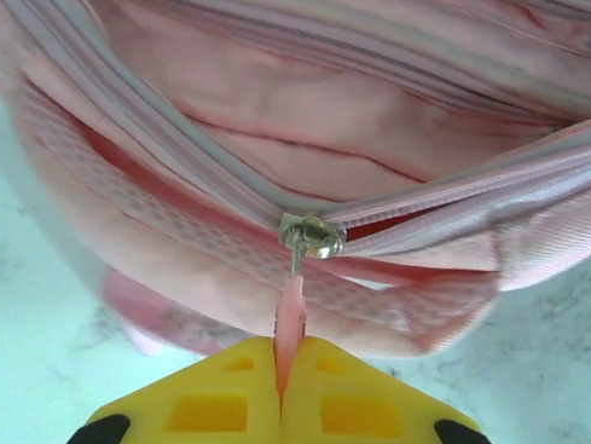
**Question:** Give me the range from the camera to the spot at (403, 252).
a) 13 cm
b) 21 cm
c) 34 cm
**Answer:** a) 13 cm

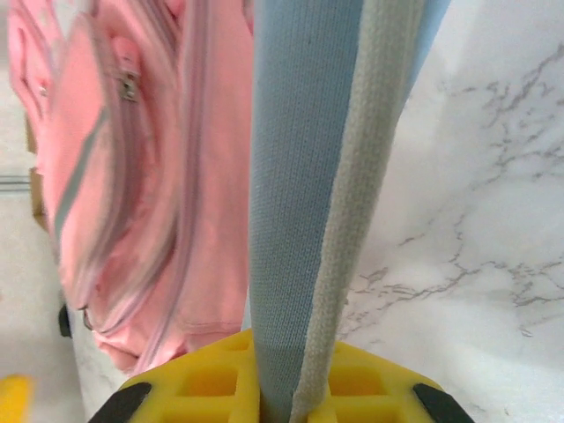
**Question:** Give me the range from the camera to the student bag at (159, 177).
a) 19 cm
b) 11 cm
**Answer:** a) 19 cm

